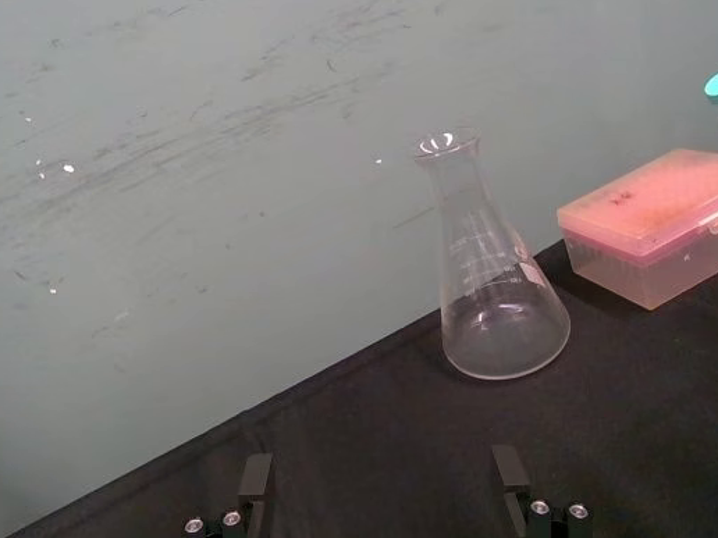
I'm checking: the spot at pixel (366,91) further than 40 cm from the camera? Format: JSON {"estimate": true}
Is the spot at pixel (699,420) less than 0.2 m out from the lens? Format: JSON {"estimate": false}
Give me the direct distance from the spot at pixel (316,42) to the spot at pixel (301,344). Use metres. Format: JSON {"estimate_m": 0.337}
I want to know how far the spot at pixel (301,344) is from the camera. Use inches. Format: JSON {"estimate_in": 25.9}
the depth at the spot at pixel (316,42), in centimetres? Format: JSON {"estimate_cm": 56.1}
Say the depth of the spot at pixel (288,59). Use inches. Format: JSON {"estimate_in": 22.0}
